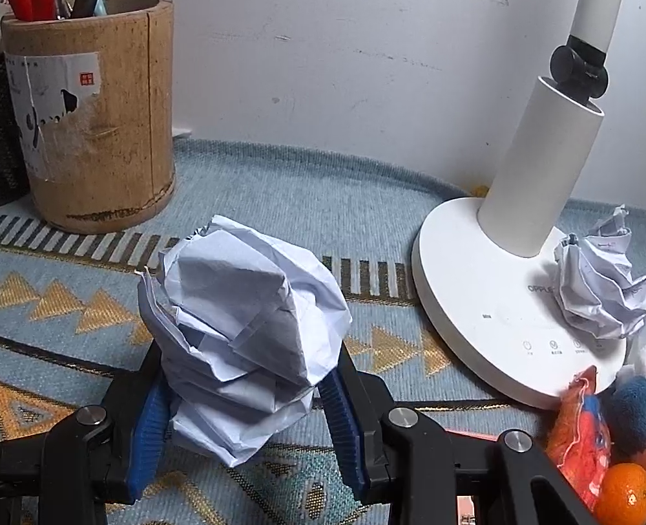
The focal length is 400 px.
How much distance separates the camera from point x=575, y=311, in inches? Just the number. 7.1
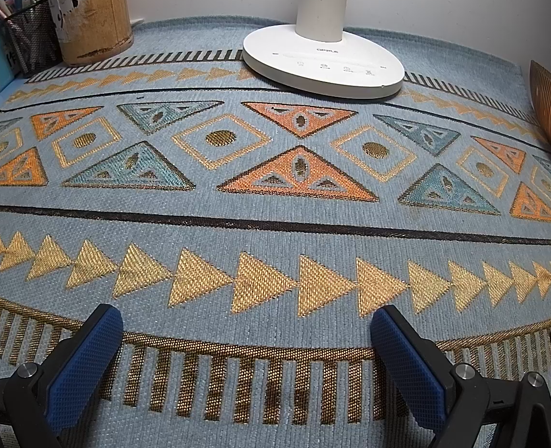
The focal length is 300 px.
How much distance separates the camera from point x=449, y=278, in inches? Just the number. 5.1
